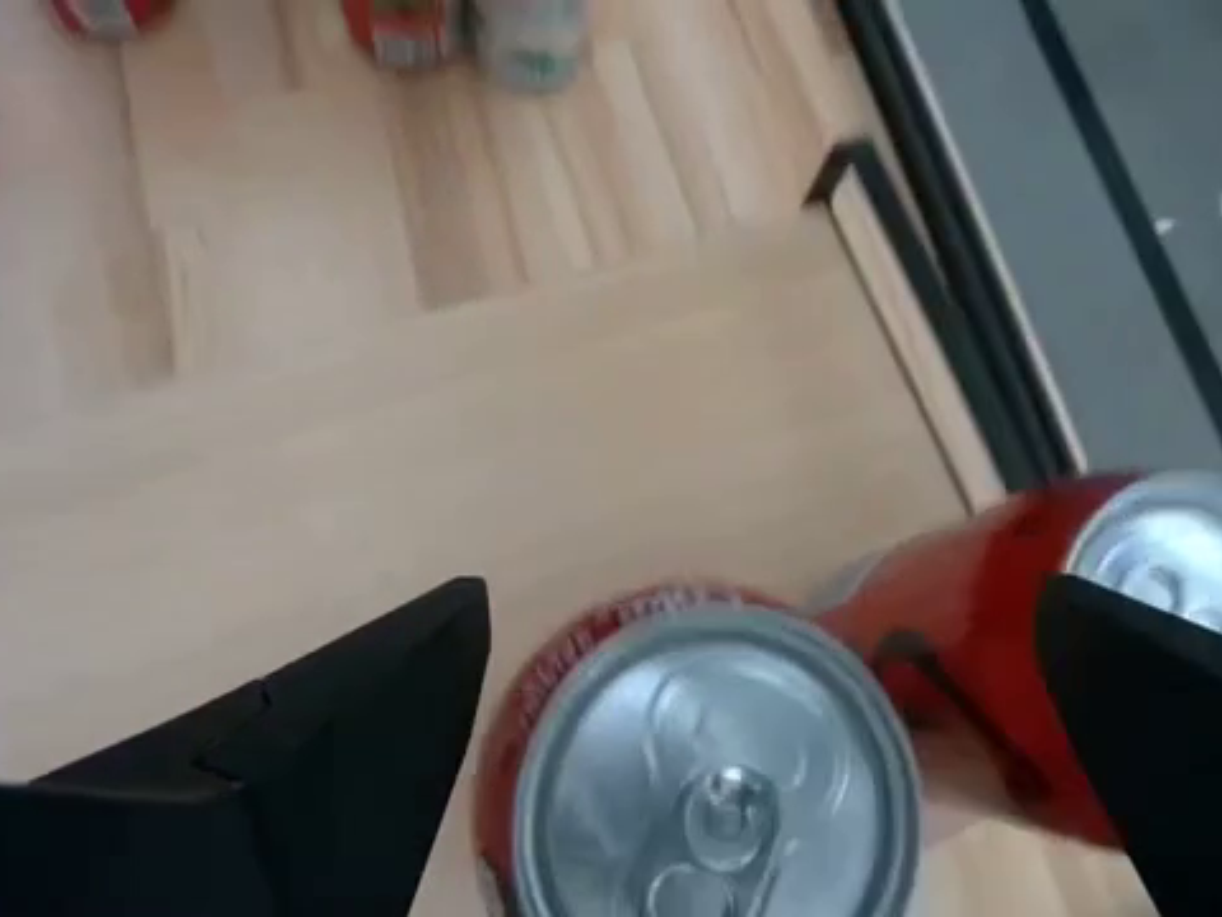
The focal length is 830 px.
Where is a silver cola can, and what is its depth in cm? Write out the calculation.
Location: (528, 42)
Edges: (477, 45), (584, 45)
Apparent size = 584 - 477 = 107 px
True size ≈ 5.4 cm
Depth = focal length * true size / apparent size = 830 * 5.4 / 107 = 41.9 cm
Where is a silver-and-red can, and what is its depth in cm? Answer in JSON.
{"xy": [696, 788], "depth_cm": 10.8}
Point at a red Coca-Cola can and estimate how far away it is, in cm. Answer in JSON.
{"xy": [1177, 538], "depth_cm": 13.2}
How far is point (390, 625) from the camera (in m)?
0.09
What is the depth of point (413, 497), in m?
0.23
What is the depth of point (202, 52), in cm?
40.9
